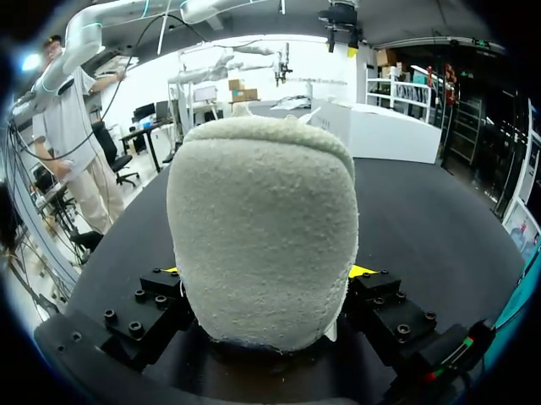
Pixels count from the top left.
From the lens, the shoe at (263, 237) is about 5cm away.
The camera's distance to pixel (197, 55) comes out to 130cm.
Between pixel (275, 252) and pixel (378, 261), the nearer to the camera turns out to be pixel (275, 252).
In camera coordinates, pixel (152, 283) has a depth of 6cm.
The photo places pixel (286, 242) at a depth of 5cm.
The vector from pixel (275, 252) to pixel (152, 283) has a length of 6cm.
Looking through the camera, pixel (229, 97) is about 364cm away.
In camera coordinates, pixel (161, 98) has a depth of 335cm.
